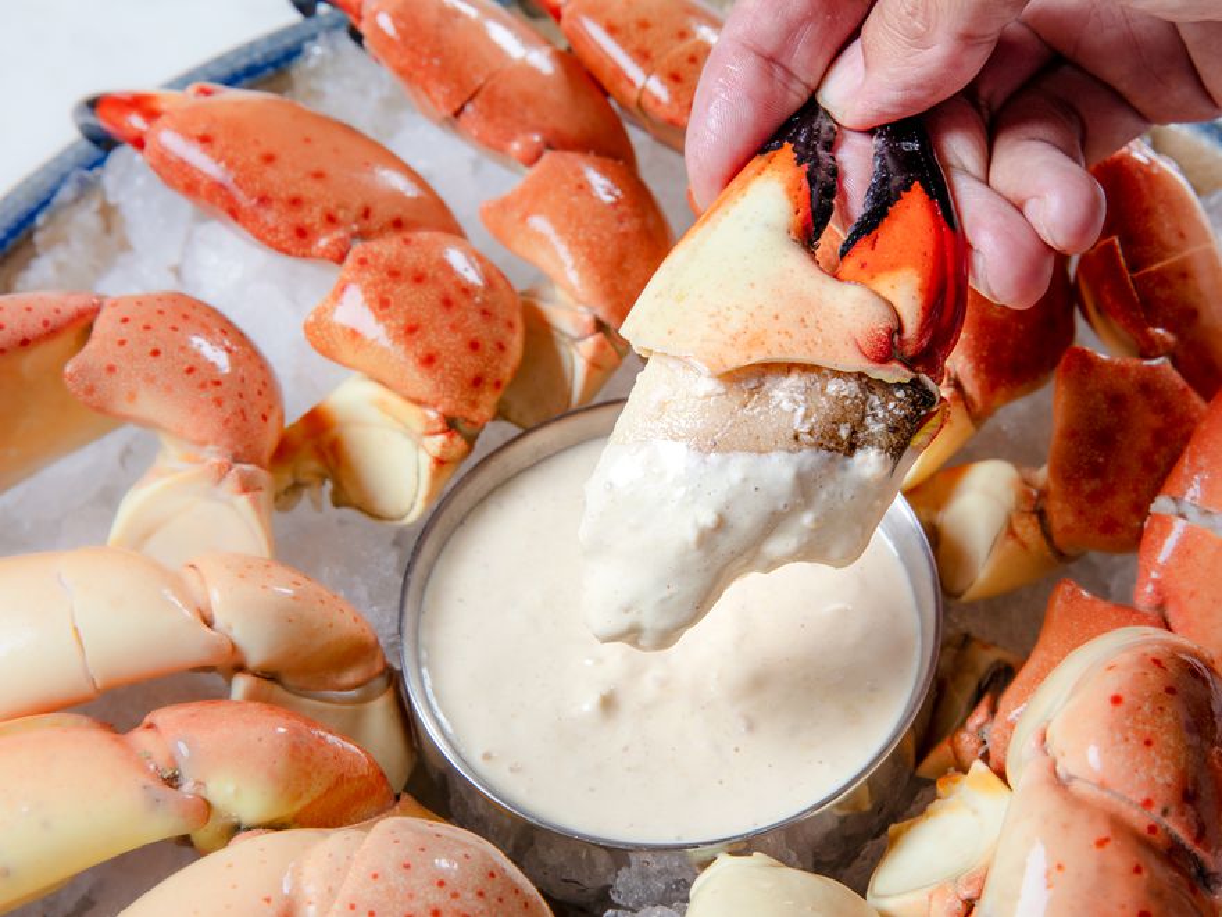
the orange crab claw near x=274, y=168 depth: 46 cm
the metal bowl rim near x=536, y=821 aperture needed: 11 cm
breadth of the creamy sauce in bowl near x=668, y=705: 10 cm
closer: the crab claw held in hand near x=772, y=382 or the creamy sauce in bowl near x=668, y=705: The crab claw held in hand
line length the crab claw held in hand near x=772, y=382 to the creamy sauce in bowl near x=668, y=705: 9 cm
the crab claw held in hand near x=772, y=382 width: 5 cm
